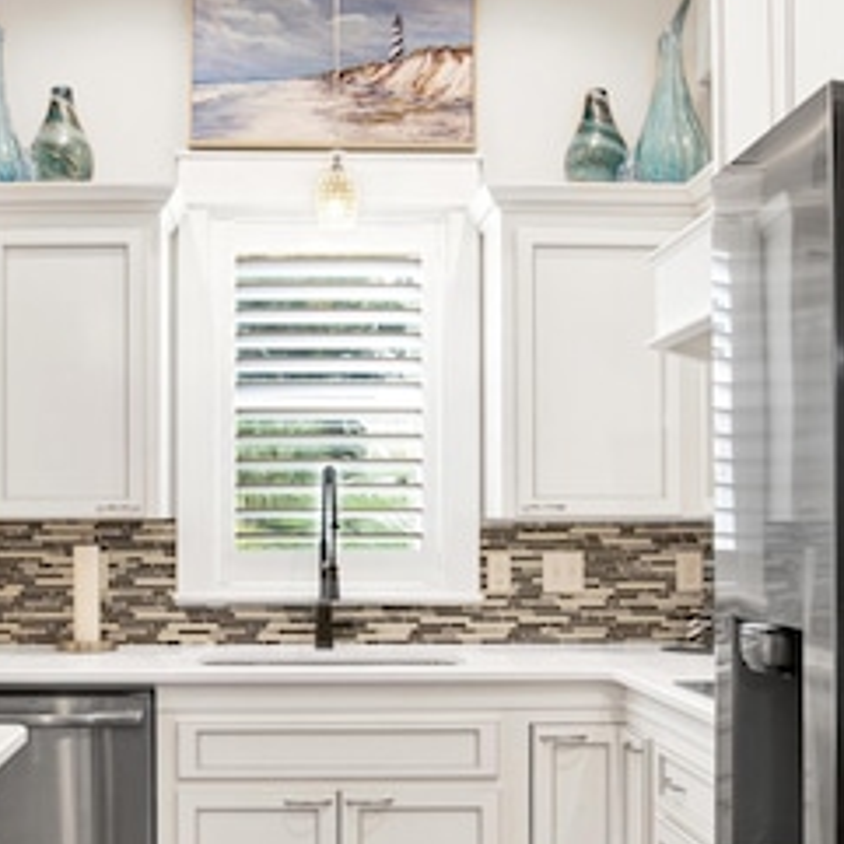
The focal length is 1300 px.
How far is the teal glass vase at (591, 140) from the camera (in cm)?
392.6
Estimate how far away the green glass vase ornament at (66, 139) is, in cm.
391.8
